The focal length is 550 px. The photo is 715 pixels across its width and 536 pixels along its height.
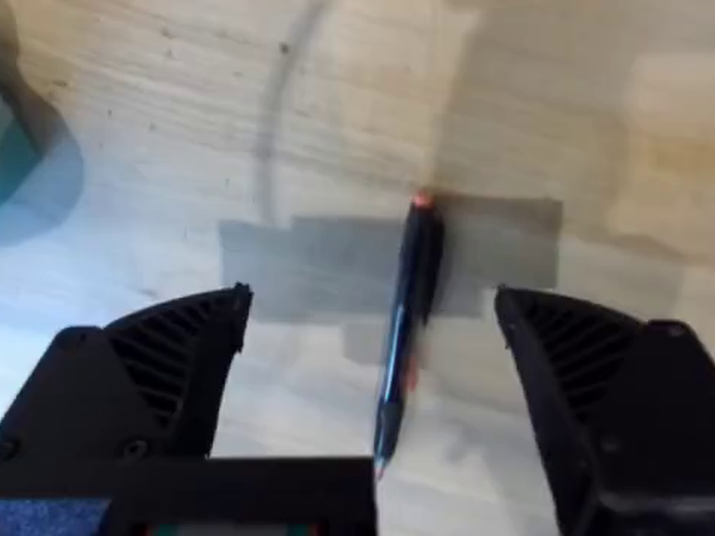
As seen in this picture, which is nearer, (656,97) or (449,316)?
(656,97)

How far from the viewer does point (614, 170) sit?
20.3 centimetres

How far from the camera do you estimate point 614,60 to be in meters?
0.188

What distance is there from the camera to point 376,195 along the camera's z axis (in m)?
0.221

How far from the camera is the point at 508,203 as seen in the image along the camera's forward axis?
0.702 feet

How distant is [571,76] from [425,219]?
74 mm

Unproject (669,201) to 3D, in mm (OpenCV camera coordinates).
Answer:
(119, -25, 205)

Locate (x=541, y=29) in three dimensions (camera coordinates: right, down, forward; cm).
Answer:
(6.4, -8.4, 18.8)

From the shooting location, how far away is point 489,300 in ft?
0.761

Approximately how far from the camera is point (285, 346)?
0.846 feet

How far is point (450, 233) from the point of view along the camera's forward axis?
223 mm

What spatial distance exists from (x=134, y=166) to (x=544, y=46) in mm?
169

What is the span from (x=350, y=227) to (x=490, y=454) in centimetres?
13.4

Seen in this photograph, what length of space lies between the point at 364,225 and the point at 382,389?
0.269 ft

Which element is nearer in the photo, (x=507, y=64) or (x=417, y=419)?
(x=507, y=64)

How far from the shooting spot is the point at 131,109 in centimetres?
22.2

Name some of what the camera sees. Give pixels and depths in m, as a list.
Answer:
- black pen [404,335]: 0.238 m
